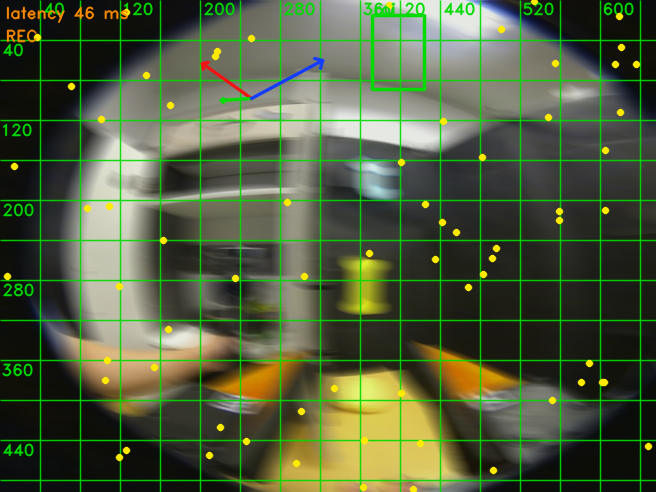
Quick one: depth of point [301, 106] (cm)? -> About 22.4 cm from the camera.
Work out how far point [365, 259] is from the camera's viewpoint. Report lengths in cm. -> It's roughly 107.6 cm from the lens.
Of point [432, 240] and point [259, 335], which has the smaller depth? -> Should be point [259, 335].
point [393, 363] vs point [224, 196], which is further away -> It's point [393, 363].
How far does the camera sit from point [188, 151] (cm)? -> Roughly 47.2 cm from the viewpoint.
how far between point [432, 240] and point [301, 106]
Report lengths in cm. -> It comes to 104.2 cm.
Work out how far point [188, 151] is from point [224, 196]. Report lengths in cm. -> Looks like 21.9 cm.
